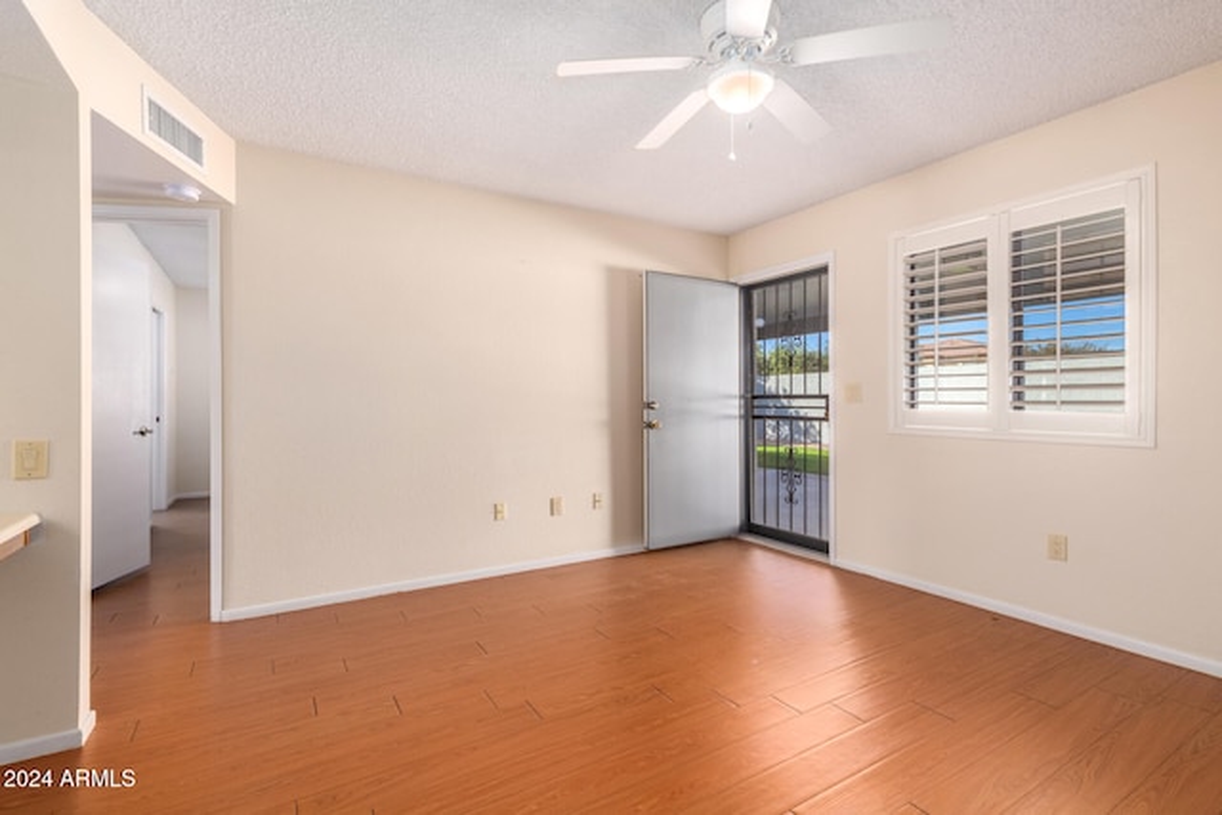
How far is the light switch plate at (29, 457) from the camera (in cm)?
179.3
